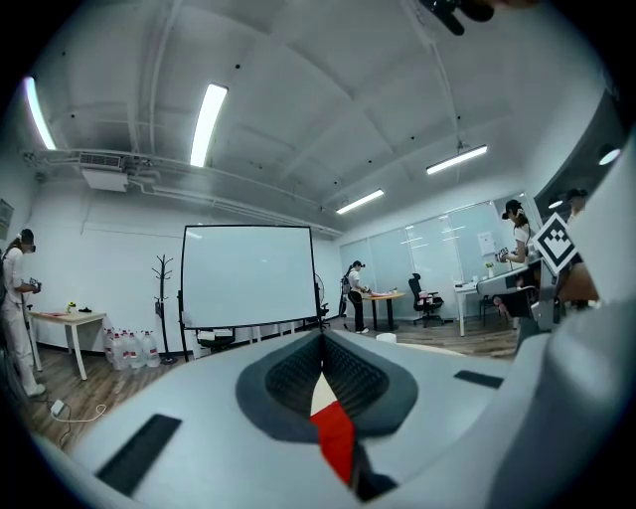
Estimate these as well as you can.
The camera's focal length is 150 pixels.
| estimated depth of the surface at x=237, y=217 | 3.1 m. |
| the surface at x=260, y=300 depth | 1.2 m. |
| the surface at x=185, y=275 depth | 1.0 m. |
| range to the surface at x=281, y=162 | 2.9 m. |
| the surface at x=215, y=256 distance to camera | 1.1 m. |
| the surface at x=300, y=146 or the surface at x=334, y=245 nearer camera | The surface at x=300, y=146. |
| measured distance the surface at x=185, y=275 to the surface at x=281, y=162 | 2.9 m. |
